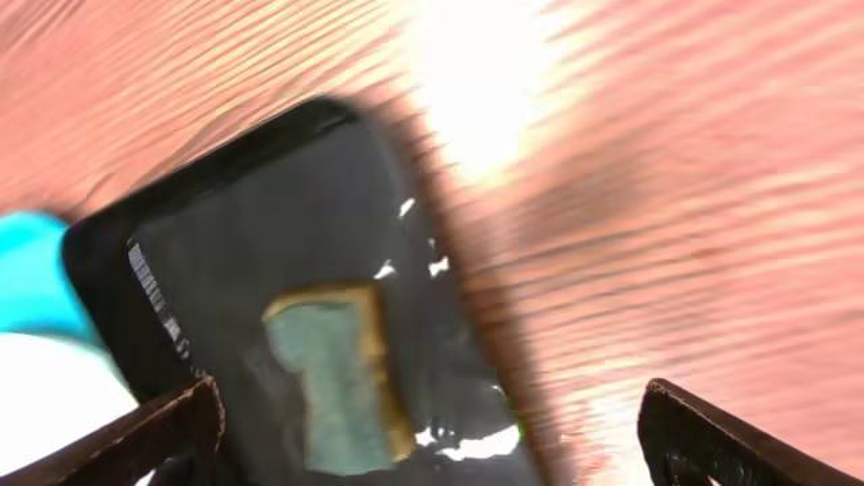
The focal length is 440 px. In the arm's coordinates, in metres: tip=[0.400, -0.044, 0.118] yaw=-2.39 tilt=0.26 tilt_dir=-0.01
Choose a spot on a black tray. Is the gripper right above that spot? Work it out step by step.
Black tray: at (432, 419)
Going straight down, the gripper lands at: (477, 251)
Gap right in the image ≈ -0.020 m
Gap up in the image ≈ -0.093 m
Image right, in the arm's axes = (cos(yaw), sin(yaw)) = (cos(-2.39), sin(-2.39)) = (-0.731, -0.683)
Image up, in the arm's axes = (-sin(yaw), cos(yaw)) = (0.683, -0.731)
Move = gap right × image right + gap up × image up = -0.020 × (-0.731, -0.683) + (-0.093) × (0.683, -0.731) = (-0.049, 0.082) m
New position = tip + move = (0.400, -0.044) + (-0.049, 0.082) = (0.351, 0.038) m
Distance to move = √((-0.049)² + 0.082²) = 0.096 m
Lined up (within 0.02 m)? 0.096 ≥ 0.02, so no
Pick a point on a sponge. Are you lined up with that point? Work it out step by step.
Sponge: at (331, 378)
Going straight down, the gripper lands at: (477, 251)
Gap right in the image ≈ -0.067 m
Gap up in the image ≈ -0.061 m
Image right, in the arm's axes = (cos(yaw), sin(yaw)) = (cos(-2.39), sin(-2.39)) = (-0.731, -0.683)
Image up, in the arm's axes = (-sin(yaw), cos(yaw)) = (0.683, -0.731)
Move = gap right × image right + gap up × image up = -0.067 × (-0.731, -0.683) + (-0.061) × (0.683, -0.731) = (0.007, 0.090) m
New position = tip + move = (0.400, -0.044) + (0.007, 0.090) = (0.407, 0.046) m
Distance to move = √(0.007² + 0.090²) = 0.090 m
Lined up (within 0.02 m)? 0.090 ≥ 0.02, so no
